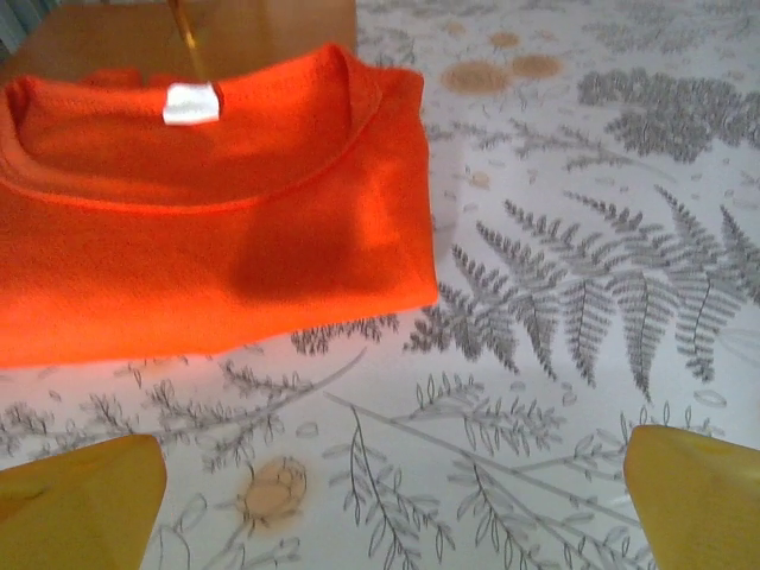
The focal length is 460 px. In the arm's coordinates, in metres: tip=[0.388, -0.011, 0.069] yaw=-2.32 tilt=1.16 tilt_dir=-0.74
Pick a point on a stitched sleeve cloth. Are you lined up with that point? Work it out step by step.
Stitched sleeve cloth: pixel (157, 238)
Going straight down, the gripper lands at: (398, 521)
Error right in the image ≈ -0.088 m
Error up in the image ≈ 0.092 m
Image right, in the arm's axes = (cos(yaw), sin(yaw)) = (cos(-2.32), sin(-2.32)) = (-0.681, -0.732)
Image up, in the arm's axes = (-sin(yaw), cos(yaw)) = (0.732, -0.681)
Move = error right × image right + error up × image up = -0.088 × (-0.681, -0.732) + 0.092 × (0.732, -0.681) = (0.127, 0.002) m
Goal = tip + move = (0.388, -0.011) + (0.127, 0.002) = (0.515, -0.009) m
Distance to move = √(0.127² + 0.002²) = 0.127 m
Lined up (within 0.02 m)? 0.127 ≥ 0.02, so no
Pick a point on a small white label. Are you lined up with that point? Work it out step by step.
Small white label: pixel (191, 103)
Going straight down, the gripper lands at: (398, 521)
Error right in the image ≈ -0.092 m
Error up in the image ≈ 0.171 m
Image right, in the arm's axes = (cos(yaw), sin(yaw)) = (cos(-2.32), sin(-2.32)) = (-0.681, -0.732)
Image up, in the arm's axes = (-sin(yaw), cos(yaw)) = (0.732, -0.681)
Move = error right × image right + error up × image up = -0.092 × (-0.681, -0.732) + 0.171 × (0.732, -0.681) = (0.188, -0.049) m
Goal = tip + move = (0.388, -0.011) + (0.188, -0.049) = (0.576, -0.060) m
Distance to move = √(0.188² + (-0.049)²) = 0.194 m
Lined up (within 0.02 m)? 0.194 ≥ 0.02, so no
